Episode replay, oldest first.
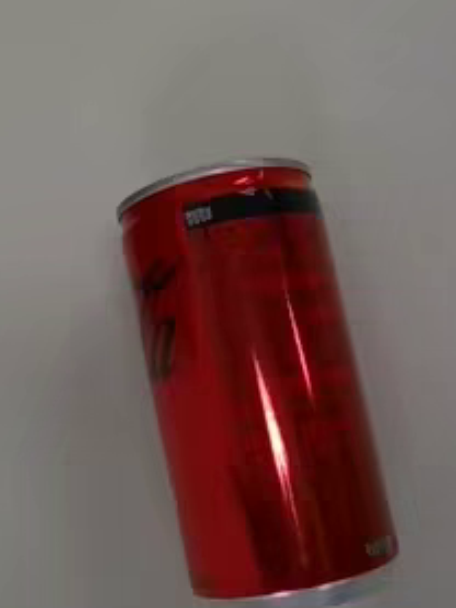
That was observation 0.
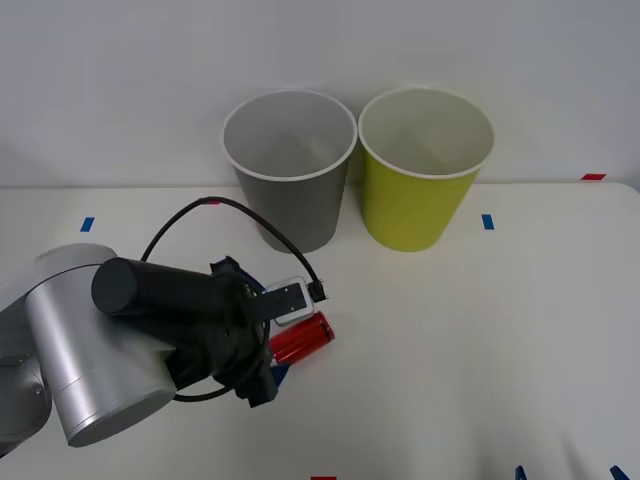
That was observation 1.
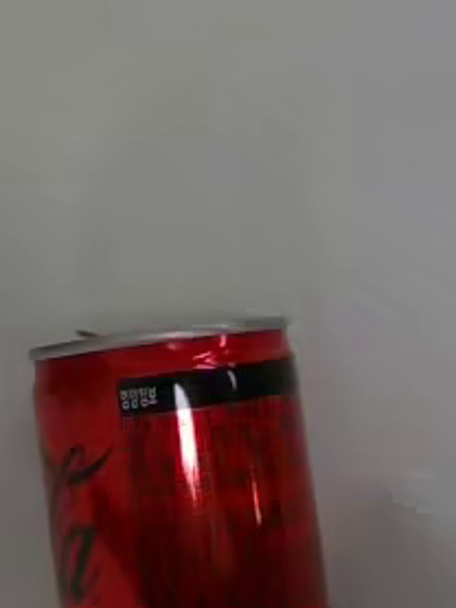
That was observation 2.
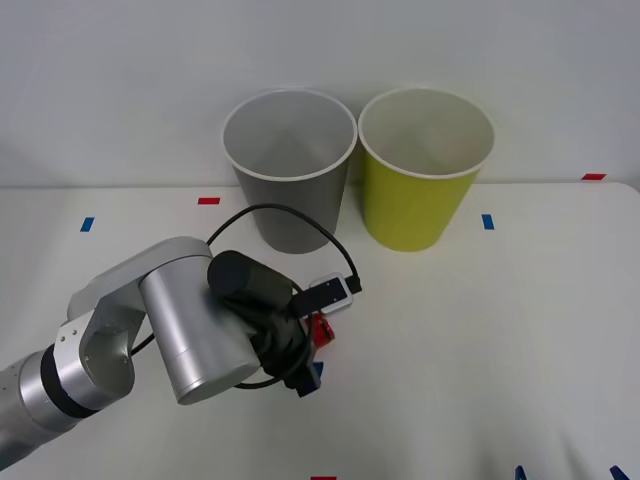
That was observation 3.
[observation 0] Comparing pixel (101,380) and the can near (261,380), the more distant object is pixel (101,380).
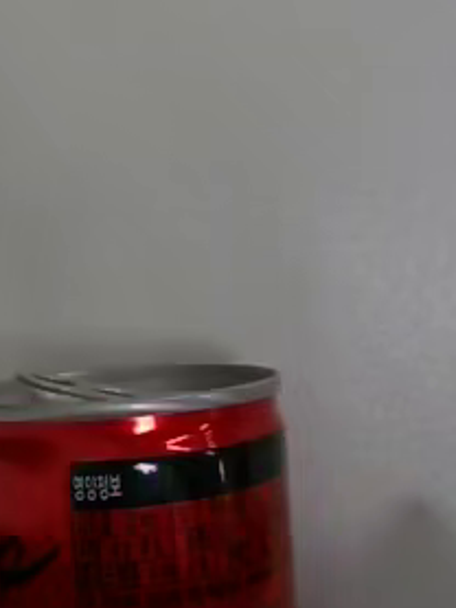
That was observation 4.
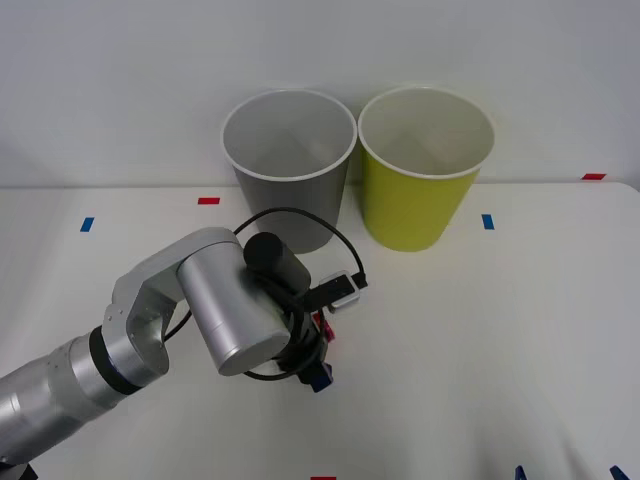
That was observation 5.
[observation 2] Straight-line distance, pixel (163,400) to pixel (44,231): seven centimetres.
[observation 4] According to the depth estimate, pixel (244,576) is twelve centimetres from the camera.
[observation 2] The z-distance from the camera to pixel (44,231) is twenty centimetres.
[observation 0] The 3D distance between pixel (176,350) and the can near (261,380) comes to two centimetres.
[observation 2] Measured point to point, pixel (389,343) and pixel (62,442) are eight centimetres apart.
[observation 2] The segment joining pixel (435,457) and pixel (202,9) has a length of eleven centimetres.
